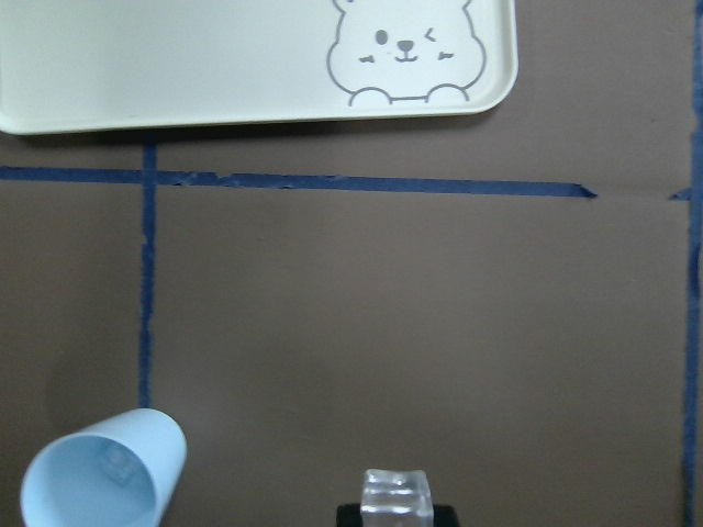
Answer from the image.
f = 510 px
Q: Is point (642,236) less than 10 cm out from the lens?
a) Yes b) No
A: b
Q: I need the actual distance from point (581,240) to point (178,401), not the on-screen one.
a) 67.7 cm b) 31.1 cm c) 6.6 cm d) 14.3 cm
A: b
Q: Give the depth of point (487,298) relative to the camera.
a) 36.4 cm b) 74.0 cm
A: a
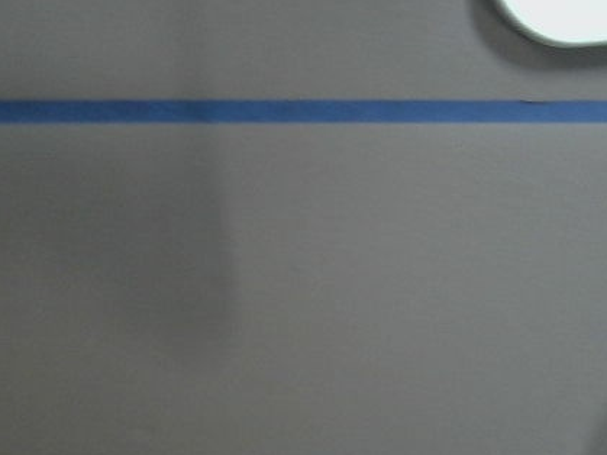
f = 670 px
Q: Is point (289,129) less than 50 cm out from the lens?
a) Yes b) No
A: a
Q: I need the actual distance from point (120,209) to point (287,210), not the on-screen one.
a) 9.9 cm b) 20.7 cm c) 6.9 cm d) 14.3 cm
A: c
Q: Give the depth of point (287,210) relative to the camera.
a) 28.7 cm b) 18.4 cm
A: a
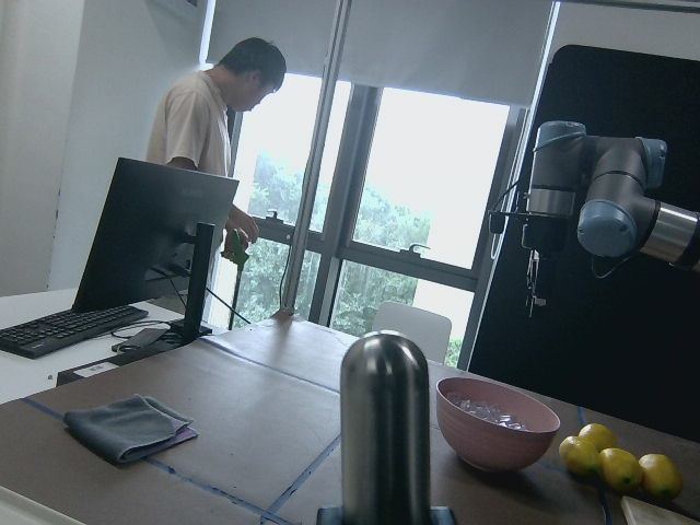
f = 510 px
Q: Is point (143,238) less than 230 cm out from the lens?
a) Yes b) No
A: a
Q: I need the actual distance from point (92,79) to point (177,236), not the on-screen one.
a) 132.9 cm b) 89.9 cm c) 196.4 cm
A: a
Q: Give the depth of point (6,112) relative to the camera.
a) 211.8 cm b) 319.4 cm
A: a
